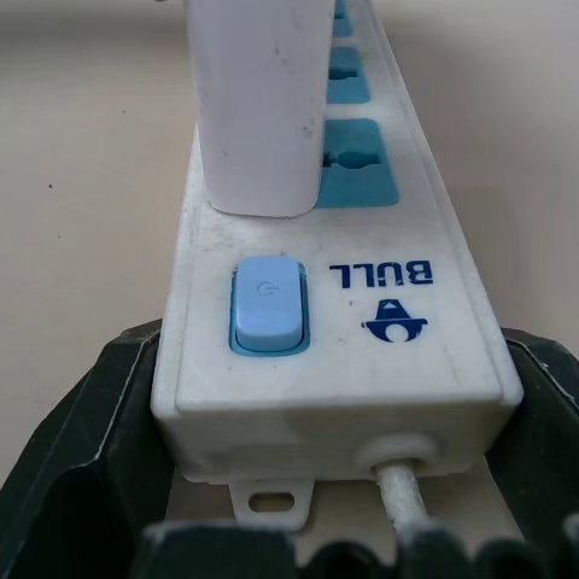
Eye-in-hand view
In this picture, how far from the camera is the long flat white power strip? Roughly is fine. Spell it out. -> Eight centimetres.
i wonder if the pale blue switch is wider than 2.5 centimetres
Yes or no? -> No.
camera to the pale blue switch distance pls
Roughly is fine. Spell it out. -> Eight centimetres.
